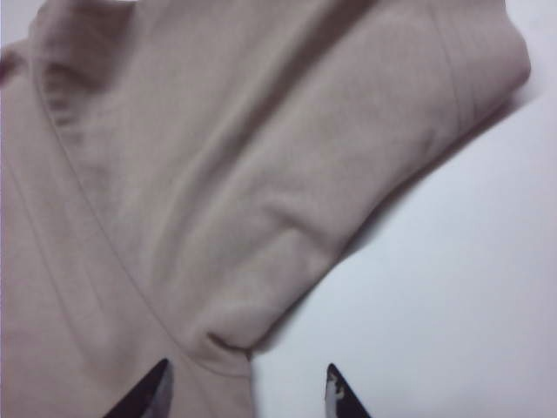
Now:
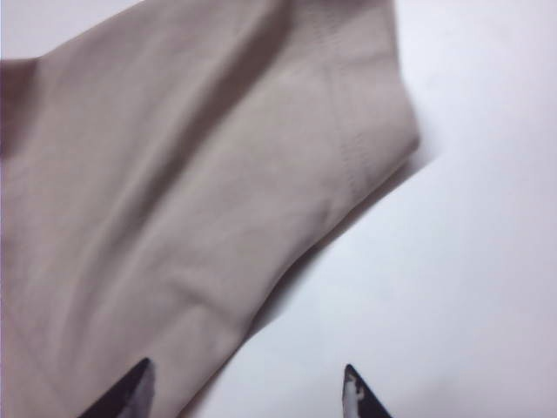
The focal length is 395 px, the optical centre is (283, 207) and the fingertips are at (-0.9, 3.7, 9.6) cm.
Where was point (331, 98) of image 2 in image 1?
[437, 34]
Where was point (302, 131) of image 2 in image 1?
[407, 65]
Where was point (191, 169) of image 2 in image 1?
[290, 102]
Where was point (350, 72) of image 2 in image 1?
[457, 11]
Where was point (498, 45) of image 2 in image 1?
out of view
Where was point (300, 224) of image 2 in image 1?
[403, 151]
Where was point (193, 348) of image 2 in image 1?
[286, 268]
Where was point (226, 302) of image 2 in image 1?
[322, 225]
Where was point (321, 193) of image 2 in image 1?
[426, 123]
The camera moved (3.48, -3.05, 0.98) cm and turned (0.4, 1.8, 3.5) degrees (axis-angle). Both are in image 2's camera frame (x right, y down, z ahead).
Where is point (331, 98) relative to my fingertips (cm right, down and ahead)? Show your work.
Match in image 1: (437, 34)
Lens distortion: small
Without the rotation = (437, 34) rotated by (-0.4, -1.8, -3.5) degrees = (412, 31)
Shift in x = 412 − 331 = 81 px
Pixels from centre = 412 − 283 = 129 px
Depth = (focal length × move right − pixels from centre × move ahead) ÷ shift = (395 × 3.48 − 129 × 0.98) ÷ 81 = (1374.6 − 126.42) ÷ 81 = 1248.18 ÷ 81 = 15.4 cm
Right of the camera = (x − centre x) × depth ÷ focal length = (331 − 283) × 15.4 ÷ 395 = 1.9 cm
Down from the camera = (y − centre y) × depth ÷ focal length = (98 − 207) × 15.4 ÷ 395 = -4.2 cm
Offset = (right, down, depth) − fingertips = (1.9, -4.2, 15.4) − (-0.9, 3.7, 9.6) = (2.8, -7.9, 5.8) cm
If I closed now, would that point be between the fingertips? no
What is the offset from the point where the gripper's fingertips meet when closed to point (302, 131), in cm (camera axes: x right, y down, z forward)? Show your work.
Match in image 1: (407, 65)
Lens distortion: small
Without the rotation = (407, 65) rotated by (-0.4, -1.8, -3.5) degrees = (385, 63)
Shift in x = 385 − 302 = 83 px
Pixels from centre = 385 − 283 = 102 px
Depth = (focal length × move right − pixels from centre × move ahead) ÷ shift = (395 × 3.48 − 102 × 0.98) ÷ 83 = (1374.6 − 99.96) ÷ 83 = 1274.64 ÷ 83 = 15.4 cm
Right of the camera = (x − centre x) × depth ÷ focal length = (302 − 283) × 15.4 ÷ 395 = 0.7 cm
Down from the camera = (y − centre y) × depth ÷ focal length = (131 − 207) × 15.4 ÷ 395 = -3.0 cm
Offset = (right, down, depth) − fingertips = (0.7, -3.0, 15.4) − (-0.9, 3.7, 9.6) = (1.6, -6.7, 5.8) cm
If I closed now, would that point be between the fingertips? no
